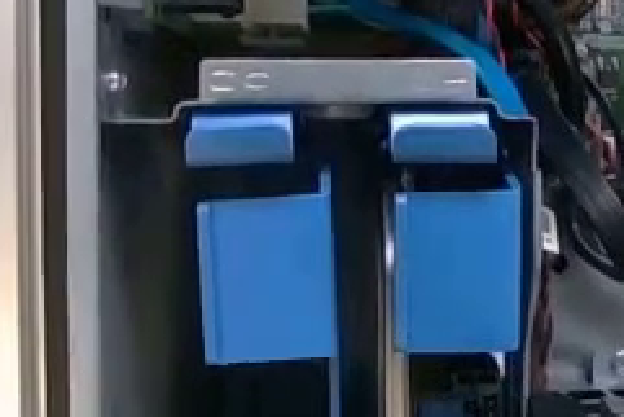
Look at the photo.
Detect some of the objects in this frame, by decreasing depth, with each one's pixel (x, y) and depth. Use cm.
1. blue plastic drive bracket: [456, 255]; 16.5 cm
2. blue plastic drive bracket: [265, 265]; 16.2 cm
3. blue plastic drive bracket: [469, 138]; 16.2 cm

